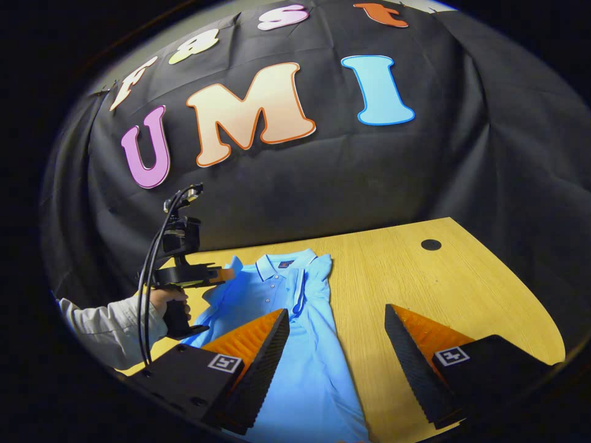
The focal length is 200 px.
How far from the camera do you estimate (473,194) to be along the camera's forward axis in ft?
1.555

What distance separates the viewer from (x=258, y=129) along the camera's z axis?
468 millimetres

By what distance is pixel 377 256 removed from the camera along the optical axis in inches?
16.86

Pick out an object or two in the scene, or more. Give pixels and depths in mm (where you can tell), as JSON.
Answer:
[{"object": "bare tabletop", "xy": [463, 283], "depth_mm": 256}, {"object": "grey sleeve", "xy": [106, 329]}]

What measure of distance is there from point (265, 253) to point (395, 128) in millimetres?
558

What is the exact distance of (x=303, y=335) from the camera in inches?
11.06

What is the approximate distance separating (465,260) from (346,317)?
0.303m

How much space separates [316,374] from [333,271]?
265 millimetres

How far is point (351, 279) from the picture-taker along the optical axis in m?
0.384

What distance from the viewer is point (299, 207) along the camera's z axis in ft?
1.847

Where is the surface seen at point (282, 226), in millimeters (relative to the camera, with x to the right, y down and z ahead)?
(-41, 18, 601)

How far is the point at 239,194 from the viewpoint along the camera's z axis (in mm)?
558

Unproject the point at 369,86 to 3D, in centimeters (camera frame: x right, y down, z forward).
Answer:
(17.5, -42.7, 38.9)

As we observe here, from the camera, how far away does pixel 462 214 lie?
0.514m

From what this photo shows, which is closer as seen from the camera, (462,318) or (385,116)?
(462,318)

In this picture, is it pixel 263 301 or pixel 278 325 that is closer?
pixel 278 325

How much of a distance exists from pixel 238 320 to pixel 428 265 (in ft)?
1.390

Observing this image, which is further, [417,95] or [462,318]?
[417,95]
